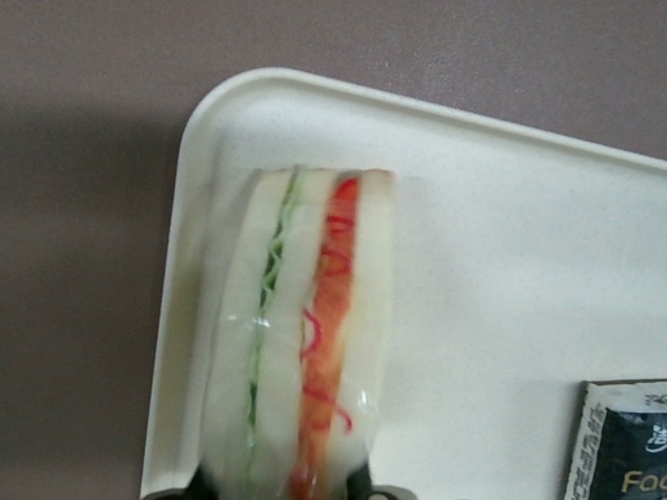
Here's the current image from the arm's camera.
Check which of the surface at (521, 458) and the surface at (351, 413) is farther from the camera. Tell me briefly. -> The surface at (521, 458) is further away.
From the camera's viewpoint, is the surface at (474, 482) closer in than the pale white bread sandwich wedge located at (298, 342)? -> no
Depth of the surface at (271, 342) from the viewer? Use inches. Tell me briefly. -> Depth: 5.2 inches.
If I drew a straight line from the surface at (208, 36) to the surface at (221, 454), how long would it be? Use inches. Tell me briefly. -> Looks like 5.5 inches.
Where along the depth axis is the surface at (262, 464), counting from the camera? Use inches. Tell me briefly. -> 4.8 inches.
